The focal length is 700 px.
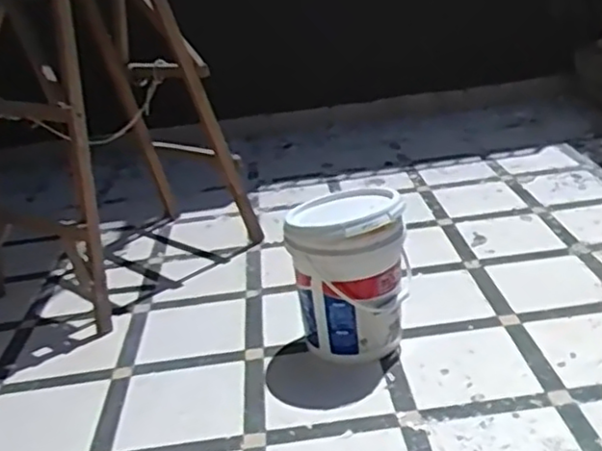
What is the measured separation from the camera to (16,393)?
1754 millimetres

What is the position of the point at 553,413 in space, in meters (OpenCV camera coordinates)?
(0.541, 0.405, 1.492)

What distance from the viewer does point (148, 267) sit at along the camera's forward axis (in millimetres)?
2314

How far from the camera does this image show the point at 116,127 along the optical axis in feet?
7.657

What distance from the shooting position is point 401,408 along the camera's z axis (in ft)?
5.149

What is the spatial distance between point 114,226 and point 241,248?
54.8 centimetres

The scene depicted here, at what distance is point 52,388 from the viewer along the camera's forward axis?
5.769 ft

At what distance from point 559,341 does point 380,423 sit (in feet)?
1.676

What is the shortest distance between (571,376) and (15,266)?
69.75 inches

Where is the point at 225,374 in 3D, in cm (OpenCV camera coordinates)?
(-18.8, 37.4, 177.1)

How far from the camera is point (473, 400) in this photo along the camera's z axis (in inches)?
61.91

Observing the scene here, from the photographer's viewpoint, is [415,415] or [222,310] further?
[222,310]

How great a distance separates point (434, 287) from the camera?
2.047m

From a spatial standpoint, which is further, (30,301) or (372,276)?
(30,301)

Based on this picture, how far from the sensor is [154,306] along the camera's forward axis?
2108mm

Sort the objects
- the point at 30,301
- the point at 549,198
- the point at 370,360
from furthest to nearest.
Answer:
the point at 549,198
the point at 30,301
the point at 370,360

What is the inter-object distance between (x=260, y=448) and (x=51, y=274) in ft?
3.783

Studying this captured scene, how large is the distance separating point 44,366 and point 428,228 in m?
1.266

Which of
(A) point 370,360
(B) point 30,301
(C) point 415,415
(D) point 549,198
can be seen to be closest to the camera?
(C) point 415,415

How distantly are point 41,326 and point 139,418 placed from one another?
594mm

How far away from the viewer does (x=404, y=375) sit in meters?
1.659

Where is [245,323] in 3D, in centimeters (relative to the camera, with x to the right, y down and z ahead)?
(-15.5, 27.3, 196.4)

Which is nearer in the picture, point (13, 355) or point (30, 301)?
point (13, 355)
